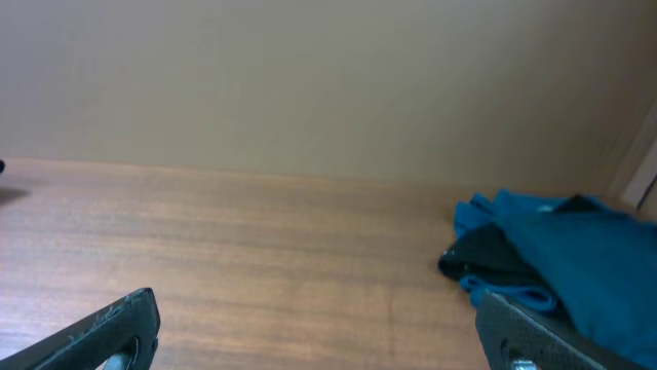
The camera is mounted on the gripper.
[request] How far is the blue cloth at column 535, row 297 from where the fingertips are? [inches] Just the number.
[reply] 12.8
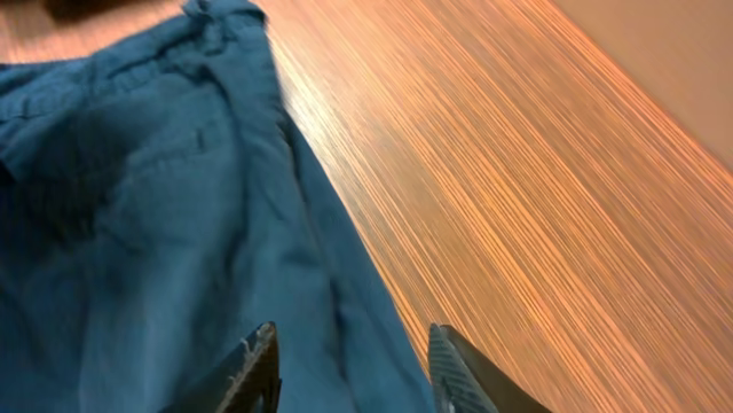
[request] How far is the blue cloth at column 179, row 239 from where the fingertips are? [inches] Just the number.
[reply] 5.1
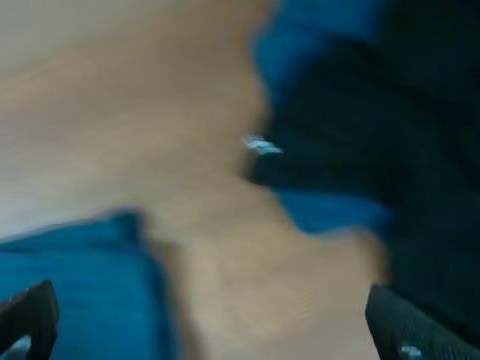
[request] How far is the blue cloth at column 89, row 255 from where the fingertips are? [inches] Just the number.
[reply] 9.9
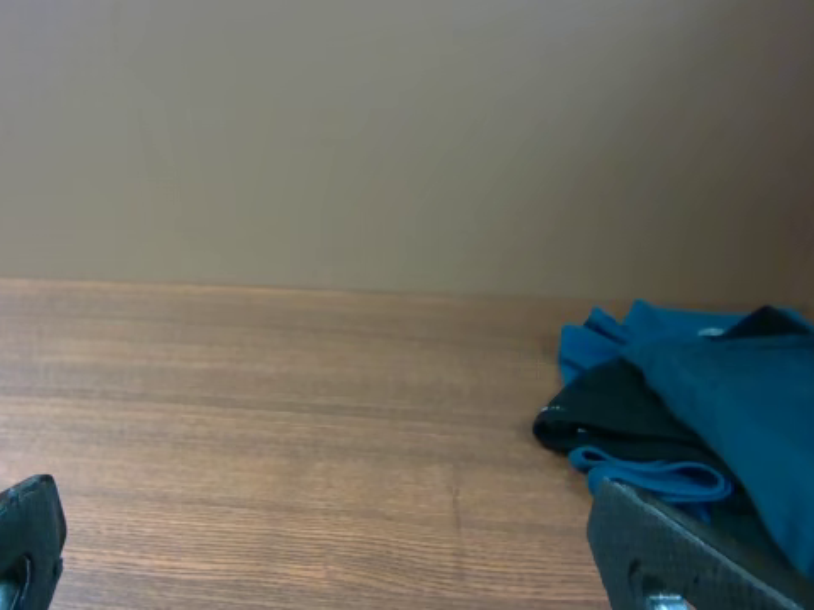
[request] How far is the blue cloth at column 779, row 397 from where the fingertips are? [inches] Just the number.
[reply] 16.8
